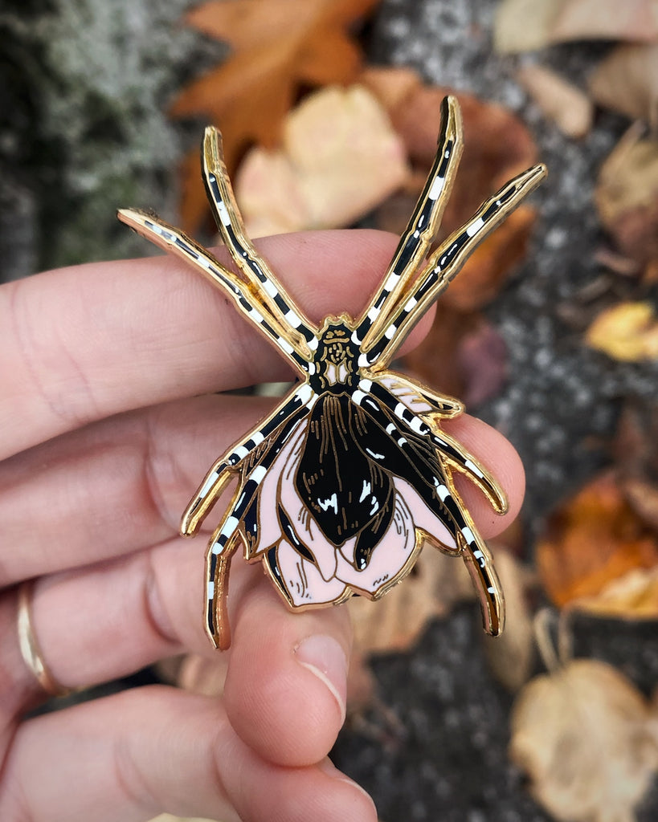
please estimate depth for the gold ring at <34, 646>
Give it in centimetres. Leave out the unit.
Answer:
14.1
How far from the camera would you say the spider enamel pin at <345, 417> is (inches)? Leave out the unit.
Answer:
4.9
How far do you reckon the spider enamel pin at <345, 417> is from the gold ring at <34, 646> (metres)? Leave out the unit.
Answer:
0.052
